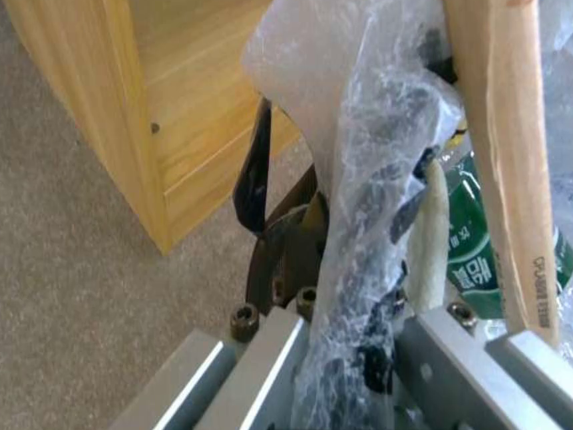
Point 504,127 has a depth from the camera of 8.6 centimetres.
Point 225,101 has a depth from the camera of 47.1 centimetres.
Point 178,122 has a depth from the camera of 43.7 centimetres.
